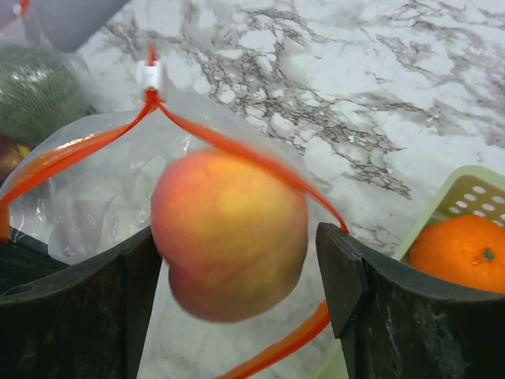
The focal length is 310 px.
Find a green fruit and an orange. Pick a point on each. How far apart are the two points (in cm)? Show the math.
Green fruit: at (43, 98), depth ≈ 37.3 cm
Orange: at (460, 250), depth ≈ 22.4 cm
Offset in the image plane ≈ 43.5 cm
Depth offset = 37.3 - 22.4 = 14.9 cm
Distance = sqrt(offset in the image plane^2 + depth offset^2) = sqrt(43.5^2 + 14.9^2) = 46.0 cm
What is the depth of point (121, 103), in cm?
44.9
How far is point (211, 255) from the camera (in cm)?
12.0
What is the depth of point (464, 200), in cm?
25.7
